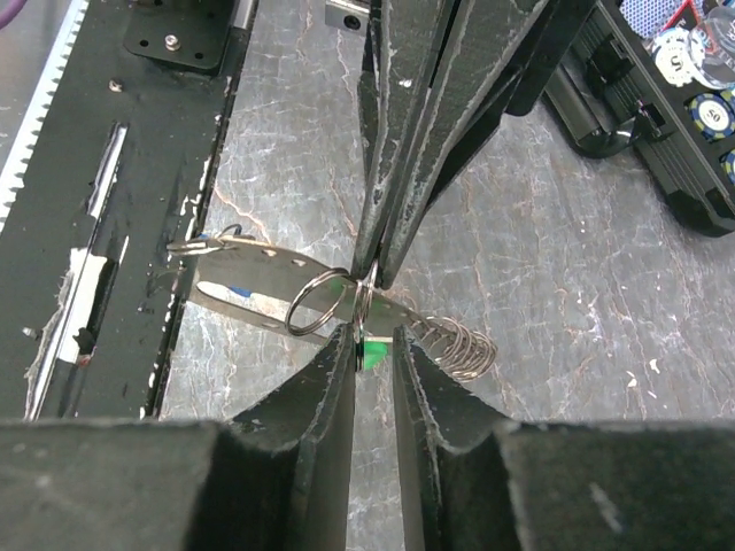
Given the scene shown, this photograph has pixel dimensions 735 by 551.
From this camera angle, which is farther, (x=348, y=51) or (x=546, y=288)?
(x=348, y=51)

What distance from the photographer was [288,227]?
0.36m

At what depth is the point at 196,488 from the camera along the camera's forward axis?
0.03 m

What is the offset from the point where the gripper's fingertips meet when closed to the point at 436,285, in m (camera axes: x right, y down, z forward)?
(0.049, -0.010, 0.215)

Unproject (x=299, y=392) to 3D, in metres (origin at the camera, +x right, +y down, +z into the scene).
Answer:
(-0.013, 0.022, 0.093)

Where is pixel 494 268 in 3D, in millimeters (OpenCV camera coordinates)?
(97, -6, 377)

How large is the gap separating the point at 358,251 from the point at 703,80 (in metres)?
0.41

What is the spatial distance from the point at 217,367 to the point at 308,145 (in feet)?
0.58

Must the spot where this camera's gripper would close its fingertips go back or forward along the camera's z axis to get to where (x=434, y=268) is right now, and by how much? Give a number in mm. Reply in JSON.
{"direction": "forward", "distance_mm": 219}

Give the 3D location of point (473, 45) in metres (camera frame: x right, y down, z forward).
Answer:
(0.024, -0.053, 0.113)

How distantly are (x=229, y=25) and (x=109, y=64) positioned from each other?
9.3cm

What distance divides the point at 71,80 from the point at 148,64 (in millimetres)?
54

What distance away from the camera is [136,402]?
308mm

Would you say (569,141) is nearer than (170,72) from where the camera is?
No

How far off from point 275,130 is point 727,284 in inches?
15.52

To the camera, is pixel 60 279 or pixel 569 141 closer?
pixel 60 279

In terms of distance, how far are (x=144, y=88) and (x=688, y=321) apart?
459mm

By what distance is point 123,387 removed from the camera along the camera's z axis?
30.9cm

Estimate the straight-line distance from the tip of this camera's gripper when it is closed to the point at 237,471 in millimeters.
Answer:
111

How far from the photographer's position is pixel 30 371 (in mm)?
300

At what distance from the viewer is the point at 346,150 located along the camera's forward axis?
0.38 m

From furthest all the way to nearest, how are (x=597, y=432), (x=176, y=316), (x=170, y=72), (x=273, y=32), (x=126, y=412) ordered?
(x=273, y=32), (x=170, y=72), (x=176, y=316), (x=126, y=412), (x=597, y=432)

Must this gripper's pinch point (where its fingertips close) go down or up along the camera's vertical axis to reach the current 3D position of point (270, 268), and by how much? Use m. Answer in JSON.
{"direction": "up", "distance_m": 0.019}

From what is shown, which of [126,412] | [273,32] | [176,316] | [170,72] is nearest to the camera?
[126,412]

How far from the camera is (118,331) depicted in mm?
319

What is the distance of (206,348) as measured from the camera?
0.33 metres

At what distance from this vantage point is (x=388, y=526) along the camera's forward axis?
0.31 m
